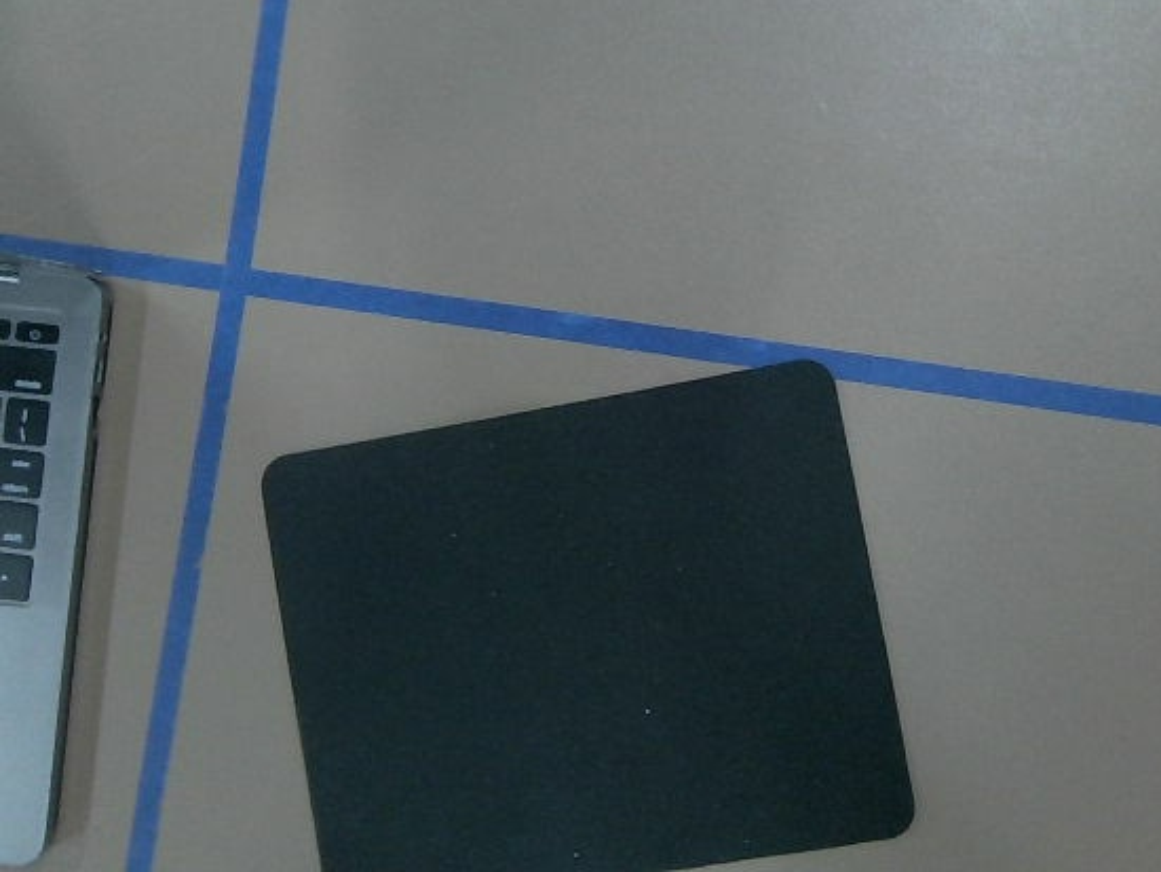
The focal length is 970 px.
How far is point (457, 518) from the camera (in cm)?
34.6
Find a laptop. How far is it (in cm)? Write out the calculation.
Pixel: (53, 307)
Endpoints: (54, 264), (54, 826)
Size in the image = 826 - 264 = 562 px
Real size: about 20.5 cm
Depth = focal length * real size / size in the image = 970 * 20.5 / 562 = 35.4 cm
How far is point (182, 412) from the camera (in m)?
0.357
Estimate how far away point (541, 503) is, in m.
0.343
